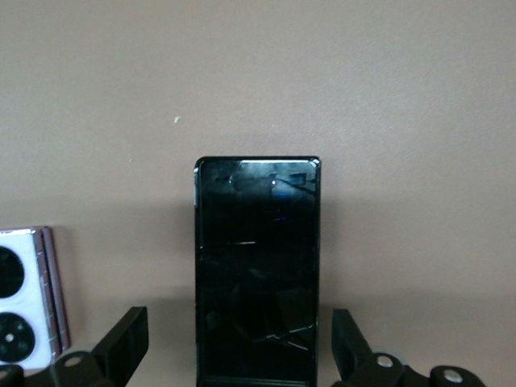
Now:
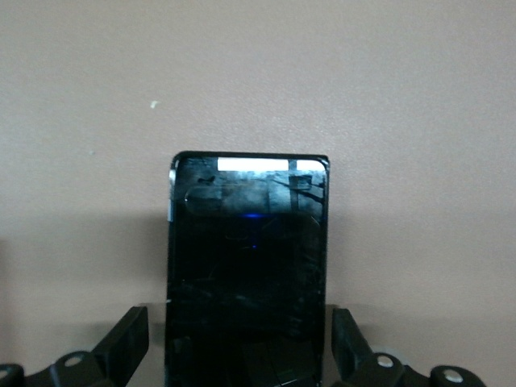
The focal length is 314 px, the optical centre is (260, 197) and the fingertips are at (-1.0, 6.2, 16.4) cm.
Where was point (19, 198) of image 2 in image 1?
[80, 197]
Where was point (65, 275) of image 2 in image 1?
[118, 254]
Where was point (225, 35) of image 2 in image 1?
[229, 59]
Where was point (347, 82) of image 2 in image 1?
[334, 92]
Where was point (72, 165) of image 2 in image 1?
[117, 170]
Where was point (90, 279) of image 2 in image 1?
[137, 257]
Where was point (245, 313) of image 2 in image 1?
[255, 282]
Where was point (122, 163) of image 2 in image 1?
[155, 167]
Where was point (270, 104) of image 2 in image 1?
[269, 114]
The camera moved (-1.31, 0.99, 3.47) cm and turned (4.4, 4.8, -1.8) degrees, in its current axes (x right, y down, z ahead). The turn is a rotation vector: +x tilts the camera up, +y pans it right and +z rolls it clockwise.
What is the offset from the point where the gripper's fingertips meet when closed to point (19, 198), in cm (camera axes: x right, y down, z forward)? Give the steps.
Match in image 1: (80, 197)
Lens distortion: small
With the camera's turn undone = (80, 197) rotated by (-4.4, -4.8, 1.8) degrees = (42, 215)
Disparity in x = 42 - 19 = 23 px
Pixels from centre = 42 - 260 = -218 px
Depth = (focal length * move right - pixels from centre * move ahead) / disparity = (314 * (-1.31) - (-218) * 3.47) / 23 = (-411.34 - (-756.46)) / 23 = 345.12 / 23 = 15.0 cm
Right of the camera: about -11.7 cm
Down from the camera: about 0.1 cm
Offset = (right, down, depth) - fingertips = (-11.7, 0.1, 15.0) - (-1.0, 6.2, 16.4) = (-10.7, -6.1, -1.4) cm
Is that point where the fingertips would close? no
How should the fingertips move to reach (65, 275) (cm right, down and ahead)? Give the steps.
Match in image 1: (118, 254)
Lens distortion: small
With the camera's turn undone = (118, 254) rotated by (-4.4, -4.8, 1.8) degrees = (80, 277)
Disparity in x = 80 - 65 = 15 px
Pixels from centre = 80 - 260 = -180 px
Depth = (focal length * move right - pixels from centre * move ahead) / disparity = (314 * (-1.31) - (-180) * 3.47) / 15 = (-411.34 - (-624.6)) / 15 = 213.26 / 15 = 14.2 cm
Right of the camera = (x - centre x) * depth / focal length = (65 - 260) * 14.2 / 314 = -8.8 cm
Down from the camera = (y - centre y) * depth / focal length = (275 - 197) * 14.2 / 314 = 3.5 cm
Offset = (right, down, depth) - fingertips = (-8.8, 3.5, 14.2) - (-1.0, 6.2, 16.4) = (-7.8, -2.7, -2.2) cm
Is that point where the fingertips would close? no
